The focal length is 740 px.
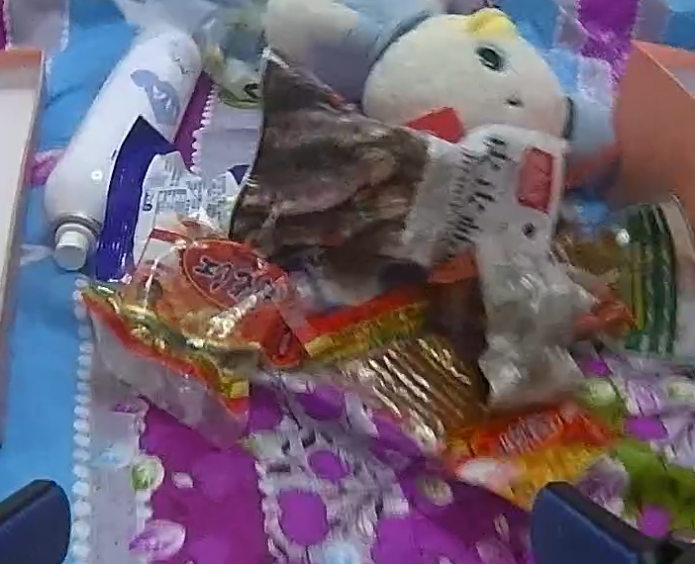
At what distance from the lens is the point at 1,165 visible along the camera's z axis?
43.7cm

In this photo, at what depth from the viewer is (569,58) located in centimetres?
69.3

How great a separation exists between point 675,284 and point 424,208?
6.50 inches

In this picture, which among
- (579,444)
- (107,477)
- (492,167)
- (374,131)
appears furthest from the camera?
(492,167)

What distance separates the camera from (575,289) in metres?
0.360

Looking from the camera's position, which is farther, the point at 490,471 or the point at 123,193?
the point at 123,193

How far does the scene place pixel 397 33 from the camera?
47.4 centimetres

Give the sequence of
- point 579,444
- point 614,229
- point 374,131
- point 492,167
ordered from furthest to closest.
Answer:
1. point 614,229
2. point 492,167
3. point 374,131
4. point 579,444

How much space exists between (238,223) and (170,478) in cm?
13.1

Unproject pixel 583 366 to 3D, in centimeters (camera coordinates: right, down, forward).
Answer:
(12.7, 4.4, 38.3)

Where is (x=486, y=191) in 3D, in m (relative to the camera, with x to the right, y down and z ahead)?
(0.074, -0.049, 0.389)

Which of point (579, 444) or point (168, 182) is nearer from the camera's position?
point (579, 444)

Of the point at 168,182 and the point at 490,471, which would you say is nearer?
the point at 490,471

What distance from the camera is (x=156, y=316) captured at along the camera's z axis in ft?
1.042

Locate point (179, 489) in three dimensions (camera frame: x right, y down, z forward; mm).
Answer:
(-68, 84, 288)

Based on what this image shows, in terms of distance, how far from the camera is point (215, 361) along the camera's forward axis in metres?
0.313

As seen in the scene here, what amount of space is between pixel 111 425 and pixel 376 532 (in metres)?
0.123

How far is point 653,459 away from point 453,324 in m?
0.127

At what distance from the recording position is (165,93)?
17.97 inches

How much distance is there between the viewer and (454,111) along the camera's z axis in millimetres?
442

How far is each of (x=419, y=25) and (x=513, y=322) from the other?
0.232m

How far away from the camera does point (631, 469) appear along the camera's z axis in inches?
12.26

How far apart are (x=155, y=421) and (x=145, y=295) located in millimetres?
56
